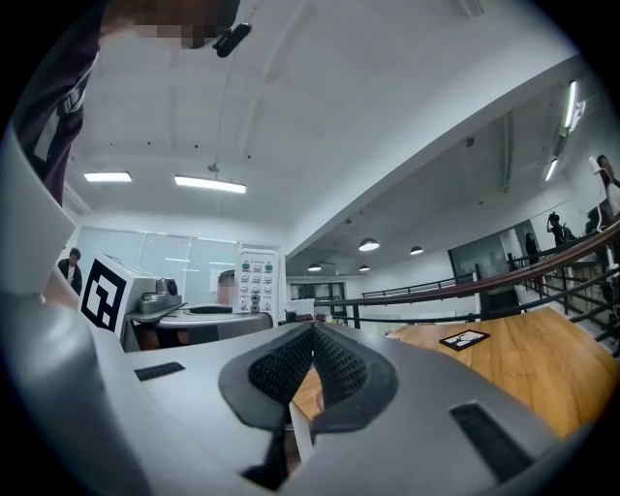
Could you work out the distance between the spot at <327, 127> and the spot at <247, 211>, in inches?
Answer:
123.6 in
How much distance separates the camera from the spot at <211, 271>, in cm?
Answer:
306.4 cm
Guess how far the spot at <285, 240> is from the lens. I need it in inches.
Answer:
168.1 in
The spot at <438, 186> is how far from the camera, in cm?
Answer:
347.0 cm
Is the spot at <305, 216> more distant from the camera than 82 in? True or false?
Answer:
True
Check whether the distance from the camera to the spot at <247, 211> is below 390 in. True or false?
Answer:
True
